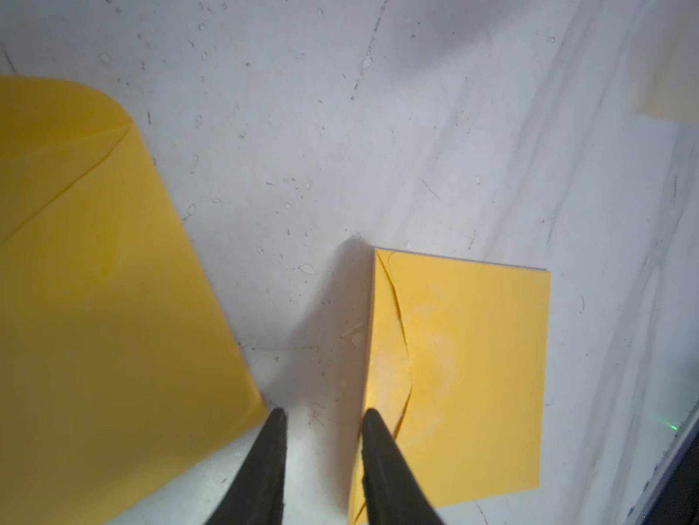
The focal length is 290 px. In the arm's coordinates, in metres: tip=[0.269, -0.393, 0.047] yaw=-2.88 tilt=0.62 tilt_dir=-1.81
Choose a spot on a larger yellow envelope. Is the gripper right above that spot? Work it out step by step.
Larger yellow envelope: at (51, 295)
Spot straight below the gripper: (307, 395)
Gap right in the picture ≈ -0.084 m
Gap up in the picture ≈ 0.040 m
Picture right, in the arm's axes = (cos(yaw), sin(yaw)) = (cos(-2.88), sin(-2.88)) = (-0.966, -0.259)
Picture up, in the arm's axes = (-sin(yaw), cos(yaw)) = (0.259, -0.966)
Move = gap right × picture right + gap up × picture up = -0.084 × (-0.966, -0.259) + 0.040 × (0.259, -0.966) = (0.092, -0.017) m
Goal = tip + move = (0.269, -0.393) + (0.092, -0.017) = (0.361, -0.410) m
Distance to move = √(0.092² + (-0.017)²) = 0.094 m
Lined up (within 0.02 m)? 0.094 ≥ 0.02, so no
